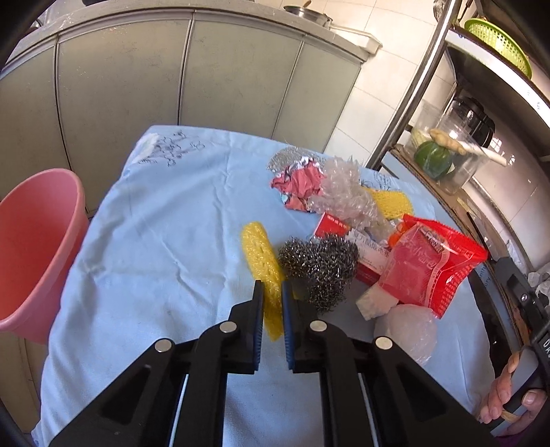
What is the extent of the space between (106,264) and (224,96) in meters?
0.653

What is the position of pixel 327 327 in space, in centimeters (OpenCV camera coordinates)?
(2.2, 3.8, 7.7)

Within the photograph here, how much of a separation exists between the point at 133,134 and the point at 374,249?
2.276 feet

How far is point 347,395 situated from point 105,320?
157 millimetres

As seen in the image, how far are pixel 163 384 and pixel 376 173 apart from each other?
405 mm

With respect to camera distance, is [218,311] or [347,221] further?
[347,221]

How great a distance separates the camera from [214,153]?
0.825ft

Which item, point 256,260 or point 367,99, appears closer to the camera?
point 256,260

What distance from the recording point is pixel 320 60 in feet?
1.994

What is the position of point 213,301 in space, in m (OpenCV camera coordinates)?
(-0.045, 0.051, 0.149)

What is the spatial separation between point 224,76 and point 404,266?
688mm

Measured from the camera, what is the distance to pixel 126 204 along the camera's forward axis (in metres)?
0.171

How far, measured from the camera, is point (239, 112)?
658 millimetres

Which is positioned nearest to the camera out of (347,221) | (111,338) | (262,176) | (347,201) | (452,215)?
(111,338)

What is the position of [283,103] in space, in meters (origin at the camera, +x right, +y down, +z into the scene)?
(0.040, -0.508, 0.720)

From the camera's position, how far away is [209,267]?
6.51 inches

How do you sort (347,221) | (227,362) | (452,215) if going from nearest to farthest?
1. (227,362)
2. (347,221)
3. (452,215)

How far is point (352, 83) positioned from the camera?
770 millimetres

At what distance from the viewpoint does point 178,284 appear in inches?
5.82

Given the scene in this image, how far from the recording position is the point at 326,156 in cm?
31.7

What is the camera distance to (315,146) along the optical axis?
3.365ft

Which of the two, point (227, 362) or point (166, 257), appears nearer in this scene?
point (227, 362)

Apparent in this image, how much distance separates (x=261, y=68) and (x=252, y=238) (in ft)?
2.263
